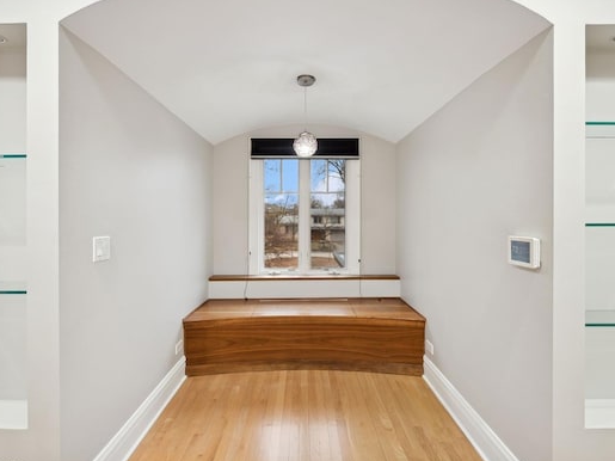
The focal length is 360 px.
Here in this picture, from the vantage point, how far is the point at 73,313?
160cm

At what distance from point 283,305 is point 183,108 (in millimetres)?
1970

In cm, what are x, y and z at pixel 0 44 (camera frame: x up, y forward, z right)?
(84, 164, -139)

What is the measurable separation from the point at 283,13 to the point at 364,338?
8.24ft

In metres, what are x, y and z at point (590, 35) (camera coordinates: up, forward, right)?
(0.84, 1.55, 1.22)

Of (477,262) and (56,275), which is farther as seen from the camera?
(477,262)

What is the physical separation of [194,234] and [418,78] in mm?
2252

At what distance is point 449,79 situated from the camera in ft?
7.37

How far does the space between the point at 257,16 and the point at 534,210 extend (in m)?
1.56

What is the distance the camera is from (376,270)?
4.02 m

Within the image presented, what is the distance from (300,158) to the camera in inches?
160

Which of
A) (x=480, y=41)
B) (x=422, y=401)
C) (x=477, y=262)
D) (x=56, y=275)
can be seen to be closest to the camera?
(x=56, y=275)

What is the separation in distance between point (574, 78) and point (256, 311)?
9.19 feet

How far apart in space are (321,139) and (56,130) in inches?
110

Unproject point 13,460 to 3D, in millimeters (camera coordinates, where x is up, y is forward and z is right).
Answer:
(-952, 1538, -1218)

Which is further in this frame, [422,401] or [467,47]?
[422,401]

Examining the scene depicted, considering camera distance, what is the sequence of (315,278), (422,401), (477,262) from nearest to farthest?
(477,262) → (422,401) → (315,278)

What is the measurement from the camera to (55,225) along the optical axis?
1495mm

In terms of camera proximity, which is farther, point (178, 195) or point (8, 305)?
point (178, 195)

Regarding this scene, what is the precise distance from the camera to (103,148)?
1841 millimetres

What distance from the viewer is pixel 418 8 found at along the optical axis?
162cm

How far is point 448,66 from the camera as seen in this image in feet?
6.87

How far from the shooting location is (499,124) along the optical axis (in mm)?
1906
